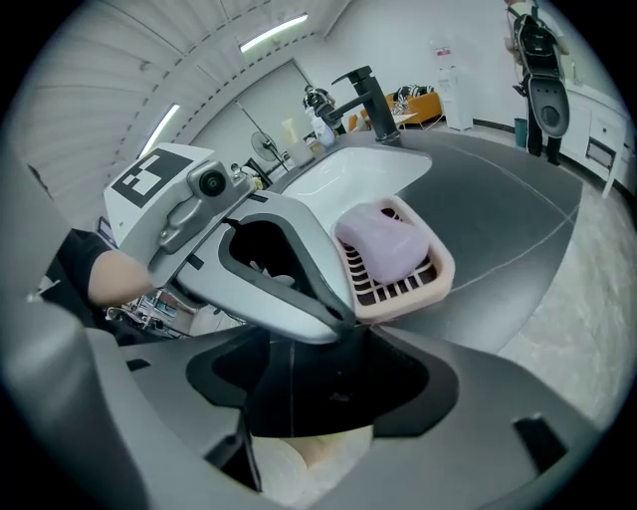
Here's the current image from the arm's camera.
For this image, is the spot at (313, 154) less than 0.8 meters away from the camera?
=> Yes
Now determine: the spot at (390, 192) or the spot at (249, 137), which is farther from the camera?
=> spot at (249, 137)
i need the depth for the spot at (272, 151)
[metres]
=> 3.36
